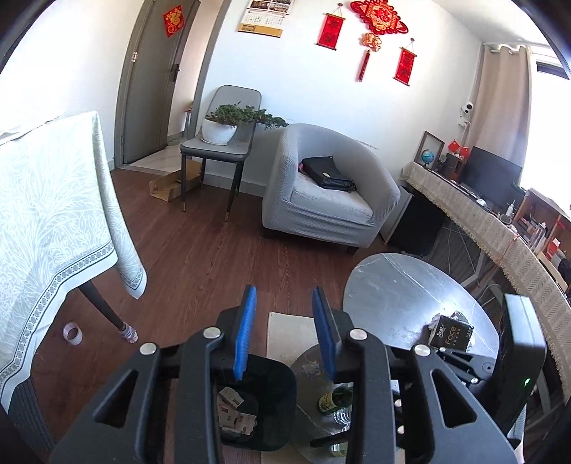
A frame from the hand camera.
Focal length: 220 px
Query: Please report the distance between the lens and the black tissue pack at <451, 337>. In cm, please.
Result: 24.6 centimeters.
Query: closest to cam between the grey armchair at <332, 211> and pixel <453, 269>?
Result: The grey armchair at <332, 211>.
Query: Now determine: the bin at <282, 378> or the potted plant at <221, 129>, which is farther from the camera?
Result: The potted plant.
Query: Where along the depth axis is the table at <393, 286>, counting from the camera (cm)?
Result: 38.5 centimeters.
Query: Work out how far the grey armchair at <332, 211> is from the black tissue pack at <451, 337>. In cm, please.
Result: 92.7 centimeters.
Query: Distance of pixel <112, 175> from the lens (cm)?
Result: 147.4 centimeters.
